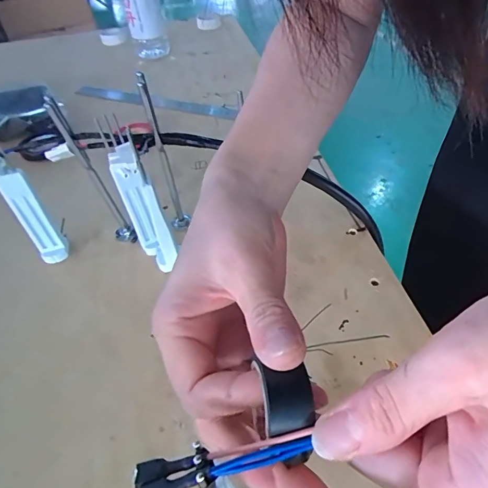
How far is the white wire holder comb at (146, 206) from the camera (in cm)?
35.4
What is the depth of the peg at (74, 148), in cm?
36.1
